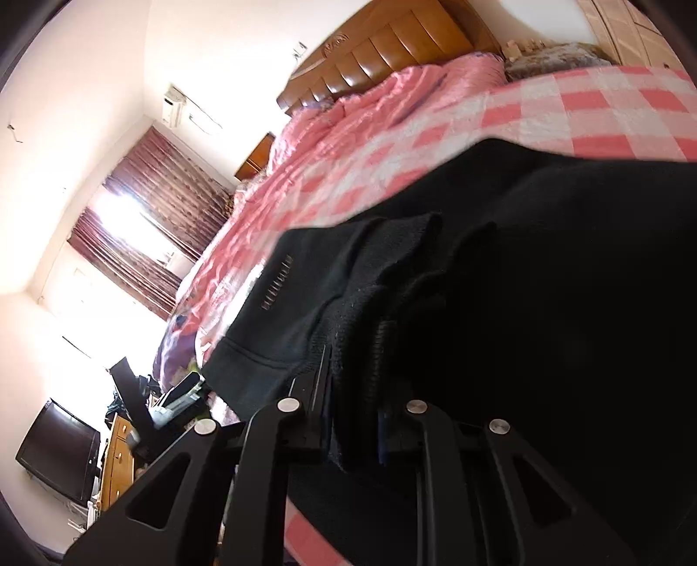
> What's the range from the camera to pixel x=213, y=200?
Its depth is about 3884 mm.
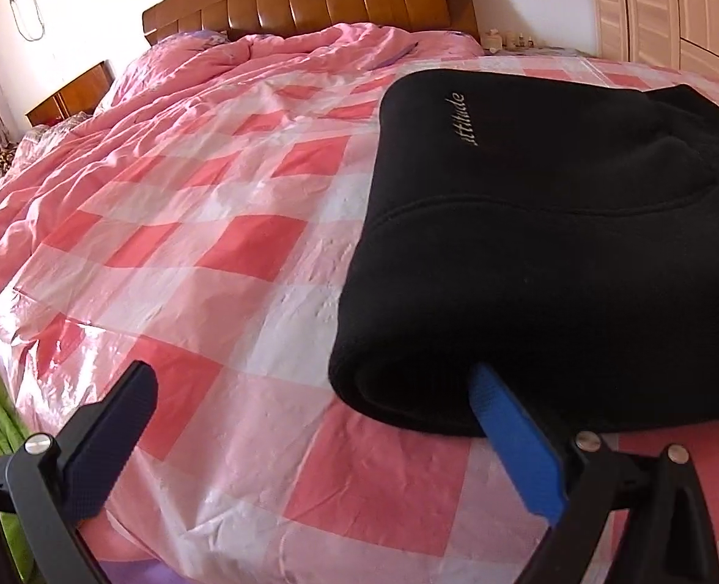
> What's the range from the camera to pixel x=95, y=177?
Its depth is about 462 mm.
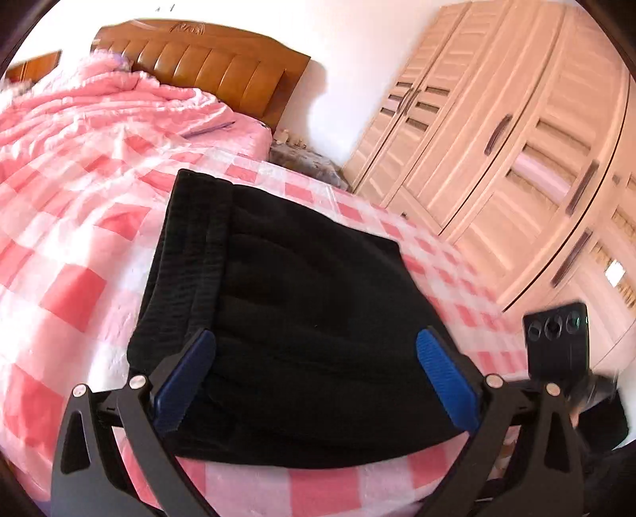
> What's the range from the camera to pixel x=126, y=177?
Its depth is about 264 mm.
